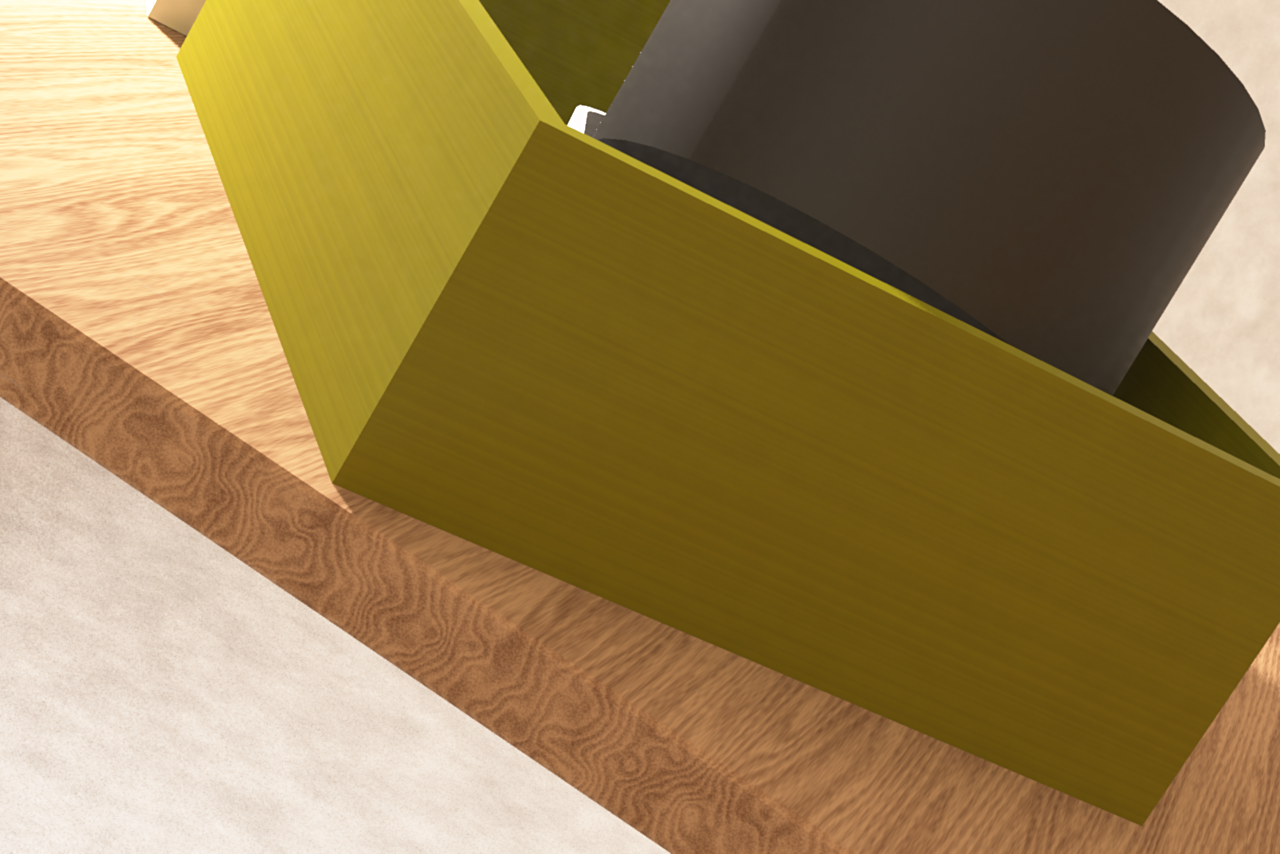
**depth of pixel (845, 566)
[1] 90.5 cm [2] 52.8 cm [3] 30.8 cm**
1

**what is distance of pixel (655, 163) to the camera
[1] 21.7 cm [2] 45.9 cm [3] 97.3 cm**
3

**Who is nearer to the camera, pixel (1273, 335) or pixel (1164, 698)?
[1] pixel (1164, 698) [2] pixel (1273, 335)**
1

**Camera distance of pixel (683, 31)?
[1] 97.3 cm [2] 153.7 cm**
1

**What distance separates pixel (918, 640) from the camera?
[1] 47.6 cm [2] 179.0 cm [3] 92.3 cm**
3

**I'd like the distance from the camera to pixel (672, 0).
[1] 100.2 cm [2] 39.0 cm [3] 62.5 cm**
1

